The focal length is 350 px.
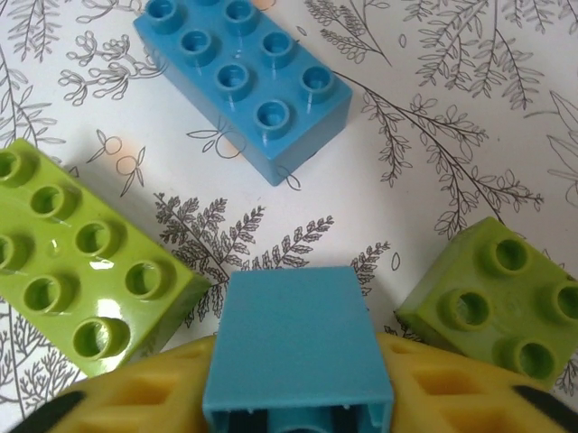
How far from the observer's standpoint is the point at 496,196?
0.355ft

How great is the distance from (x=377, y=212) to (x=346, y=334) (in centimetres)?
4.7

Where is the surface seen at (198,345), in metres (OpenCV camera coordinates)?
(-0.022, 0.031, 0.083)

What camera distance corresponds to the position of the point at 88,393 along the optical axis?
63 millimetres

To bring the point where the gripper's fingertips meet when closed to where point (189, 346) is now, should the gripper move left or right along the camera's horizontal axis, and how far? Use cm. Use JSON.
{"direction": "left", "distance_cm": 2.5}

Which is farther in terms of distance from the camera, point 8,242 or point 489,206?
point 489,206

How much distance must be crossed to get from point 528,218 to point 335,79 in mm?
72

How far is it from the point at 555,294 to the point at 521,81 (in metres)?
0.080

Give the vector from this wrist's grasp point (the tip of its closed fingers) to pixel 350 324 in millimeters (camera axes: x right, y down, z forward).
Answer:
(11, -13, -21)

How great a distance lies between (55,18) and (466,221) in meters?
0.162

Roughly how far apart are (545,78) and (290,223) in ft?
0.335

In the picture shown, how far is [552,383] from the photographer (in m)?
0.075

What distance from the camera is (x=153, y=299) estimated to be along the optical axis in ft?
0.264

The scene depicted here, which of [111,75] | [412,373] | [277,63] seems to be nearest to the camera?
[412,373]

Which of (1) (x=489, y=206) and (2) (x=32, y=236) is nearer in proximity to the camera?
(2) (x=32, y=236)

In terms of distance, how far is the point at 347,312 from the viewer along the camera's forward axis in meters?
0.075

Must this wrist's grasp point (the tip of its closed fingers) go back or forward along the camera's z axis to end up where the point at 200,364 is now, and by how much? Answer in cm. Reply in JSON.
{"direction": "back", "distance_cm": 2.1}

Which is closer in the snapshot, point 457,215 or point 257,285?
point 257,285

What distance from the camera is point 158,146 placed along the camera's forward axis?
11.4 cm

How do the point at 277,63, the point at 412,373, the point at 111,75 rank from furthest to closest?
the point at 111,75, the point at 277,63, the point at 412,373

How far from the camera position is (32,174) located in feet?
0.297

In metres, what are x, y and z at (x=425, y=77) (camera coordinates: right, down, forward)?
(0.046, -0.048, 0.121)

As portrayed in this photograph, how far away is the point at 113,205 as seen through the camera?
0.356 ft

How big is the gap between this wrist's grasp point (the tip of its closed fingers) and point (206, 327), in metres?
0.026

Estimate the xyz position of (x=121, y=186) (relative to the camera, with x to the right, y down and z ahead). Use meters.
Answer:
(-0.053, -0.009, 0.110)

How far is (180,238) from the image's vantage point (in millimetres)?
105
